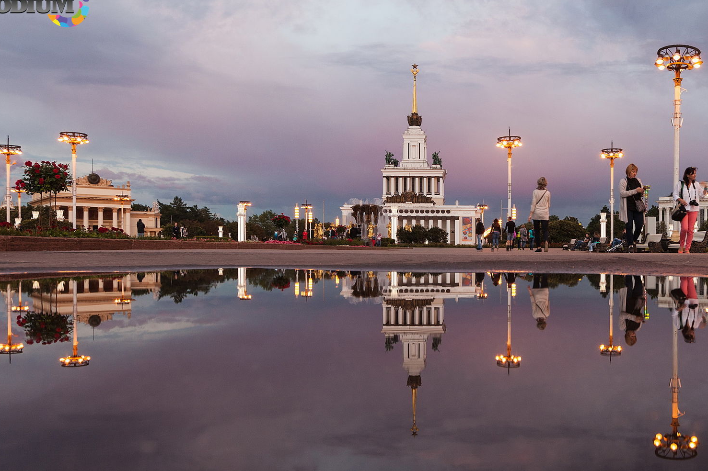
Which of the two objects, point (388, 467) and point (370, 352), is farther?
point (370, 352)

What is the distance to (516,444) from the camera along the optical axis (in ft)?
4.97

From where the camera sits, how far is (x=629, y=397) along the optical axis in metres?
1.91

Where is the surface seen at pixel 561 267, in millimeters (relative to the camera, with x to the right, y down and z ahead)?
(4049, 624, 9731)

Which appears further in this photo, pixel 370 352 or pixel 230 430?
pixel 370 352

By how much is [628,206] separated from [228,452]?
12448 mm

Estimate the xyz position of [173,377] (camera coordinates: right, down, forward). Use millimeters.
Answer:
(-795, 628, 2224)

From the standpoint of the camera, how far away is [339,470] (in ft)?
4.63

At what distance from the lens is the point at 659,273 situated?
27.1ft

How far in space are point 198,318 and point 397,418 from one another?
2.59 m

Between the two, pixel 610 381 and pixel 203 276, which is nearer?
pixel 610 381

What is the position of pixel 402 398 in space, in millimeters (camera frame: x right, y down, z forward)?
(184, 610, 1876)

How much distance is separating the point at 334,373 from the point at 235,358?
0.61 m

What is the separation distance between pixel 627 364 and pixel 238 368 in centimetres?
187

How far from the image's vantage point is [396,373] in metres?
2.20

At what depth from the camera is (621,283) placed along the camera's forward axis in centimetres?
662

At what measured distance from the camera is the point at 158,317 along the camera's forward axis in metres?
3.96

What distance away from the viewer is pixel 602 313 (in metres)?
4.06

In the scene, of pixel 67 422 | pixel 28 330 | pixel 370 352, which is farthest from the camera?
pixel 28 330

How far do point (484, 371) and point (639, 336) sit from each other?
143 cm

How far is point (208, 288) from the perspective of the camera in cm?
619

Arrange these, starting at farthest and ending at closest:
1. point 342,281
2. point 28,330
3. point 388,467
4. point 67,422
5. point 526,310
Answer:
point 342,281, point 526,310, point 28,330, point 67,422, point 388,467

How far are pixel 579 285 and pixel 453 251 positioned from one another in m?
18.7
